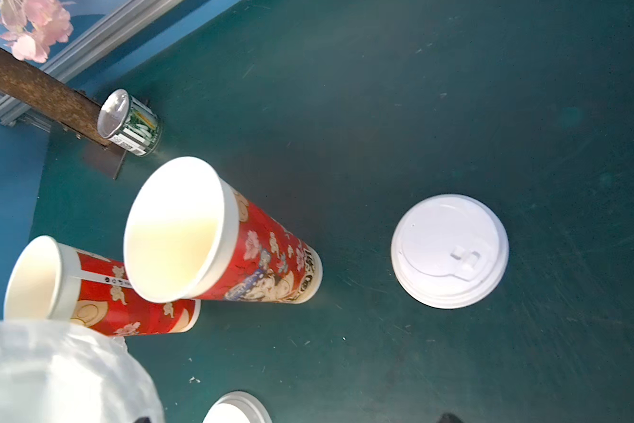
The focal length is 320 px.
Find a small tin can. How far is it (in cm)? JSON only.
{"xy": [127, 121], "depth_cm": 48.0}
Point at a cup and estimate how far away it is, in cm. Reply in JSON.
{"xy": [66, 283], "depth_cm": 26.4}
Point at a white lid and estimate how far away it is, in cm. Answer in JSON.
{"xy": [450, 247], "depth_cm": 26.2}
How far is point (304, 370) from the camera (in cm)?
31.9
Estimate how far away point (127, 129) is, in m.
0.486
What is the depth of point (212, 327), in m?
0.388
